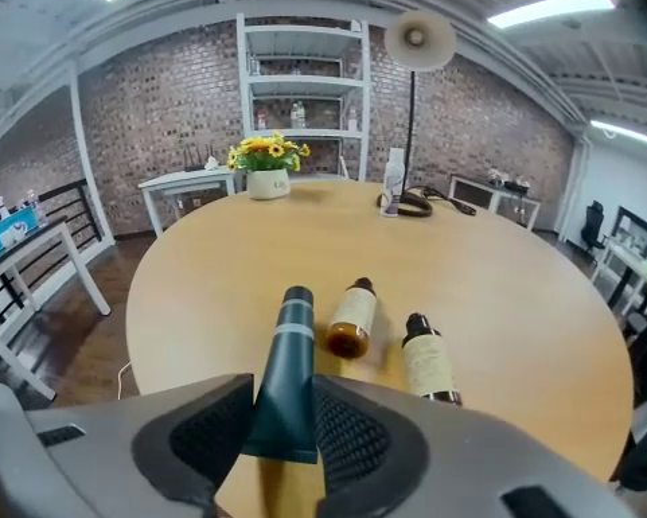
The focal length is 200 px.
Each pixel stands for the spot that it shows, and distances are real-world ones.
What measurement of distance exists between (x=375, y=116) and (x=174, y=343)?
2.71 meters

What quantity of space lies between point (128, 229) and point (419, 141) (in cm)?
398.4

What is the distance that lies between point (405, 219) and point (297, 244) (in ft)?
0.87

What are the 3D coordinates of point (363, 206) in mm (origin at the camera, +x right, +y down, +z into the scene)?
(104, -133, 515)

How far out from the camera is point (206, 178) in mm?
1366

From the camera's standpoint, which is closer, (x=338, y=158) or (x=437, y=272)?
(x=437, y=272)

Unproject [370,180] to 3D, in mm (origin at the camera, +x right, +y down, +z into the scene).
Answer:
(593, -957, 2455)

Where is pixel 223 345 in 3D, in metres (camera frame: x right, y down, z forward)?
(-0.078, 0.069, 0.140)

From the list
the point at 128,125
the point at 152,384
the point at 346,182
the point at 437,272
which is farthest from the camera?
the point at 128,125

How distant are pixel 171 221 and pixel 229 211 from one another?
2411 millimetres

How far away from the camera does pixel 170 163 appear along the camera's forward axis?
182.1 cm

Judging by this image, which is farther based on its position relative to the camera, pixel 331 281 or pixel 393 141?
pixel 393 141

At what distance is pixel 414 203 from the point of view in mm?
561

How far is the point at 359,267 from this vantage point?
260mm

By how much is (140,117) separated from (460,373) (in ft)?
9.95

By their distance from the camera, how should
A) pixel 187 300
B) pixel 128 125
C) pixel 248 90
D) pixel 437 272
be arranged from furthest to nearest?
pixel 128 125 > pixel 248 90 > pixel 437 272 > pixel 187 300

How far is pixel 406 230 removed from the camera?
38.7 cm

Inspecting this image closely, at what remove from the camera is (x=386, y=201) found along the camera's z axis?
17.17 inches

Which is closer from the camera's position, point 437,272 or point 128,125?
point 437,272

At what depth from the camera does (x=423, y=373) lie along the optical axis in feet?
0.37

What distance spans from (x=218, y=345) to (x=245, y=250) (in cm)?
16.7

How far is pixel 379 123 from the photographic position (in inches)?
84.32

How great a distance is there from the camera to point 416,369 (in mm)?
119
